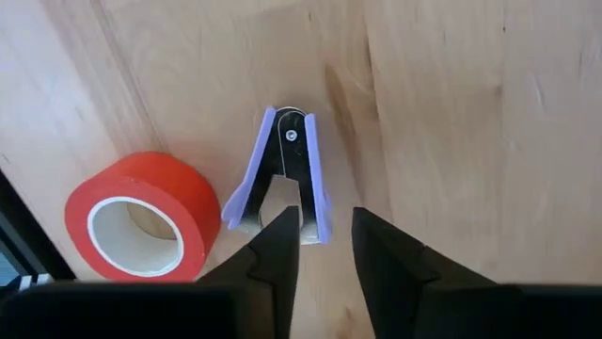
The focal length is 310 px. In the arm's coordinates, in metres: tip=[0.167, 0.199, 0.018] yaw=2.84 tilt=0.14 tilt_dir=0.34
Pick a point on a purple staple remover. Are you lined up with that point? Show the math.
Purple staple remover: pixel (282, 170)
Spot straight below the gripper: (330, 206)
Error right in the picture ≈ -0.020 m
Error up in the picture ≈ 0.011 m
Picture right, in the arm's axes = (cos(yaw), sin(yaw)) = (cos(2.84), sin(2.84)) = (-0.955, 0.297)
Picture up, in the arm's axes = (-sin(yaw), cos(yaw)) = (-0.297, -0.955)
Move = error right · picture right + error up · picture up = -0.020 · (-0.955, 0.297) + 0.011 · (-0.297, -0.955) = (0.016, -0.016) m
Target = tip + move = (0.167, 0.199) + (0.016, -0.016) = (0.183, 0.183) m
Distance to move = √(0.016² + (-0.016)²) = 0.023 m
Lined up (within 0.02 m)? 0.023 ≥ 0.02, so no
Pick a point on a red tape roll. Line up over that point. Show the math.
Red tape roll: pixel (141, 216)
Spot straight below the gripper: (330, 206)
Error right in the picture ≈ -0.093 m
Error up in the picture ≈ -0.024 m
Picture right, in the arm's axes = (cos(yaw), sin(yaw)) = (cos(2.84), sin(2.84)) = (-0.955, 0.297)
Picture up, in the arm's axes = (-sin(yaw), cos(yaw)) = (-0.297, -0.955)
Move = error right · picture right + error up · picture up = -0.093 · (-0.955, 0.297) + (-0.024) · (-0.297, -0.955) = (0.096, -0.005) m
Target = tip + move = (0.167, 0.199) + (0.096, -0.005) = (0.263, 0.194) m
Distance to move = √(0.096² + (-0.005)²) = 0.096 m
Lined up to begin with (within 0.02 m)? 0.096 ≥ 0.02, so no
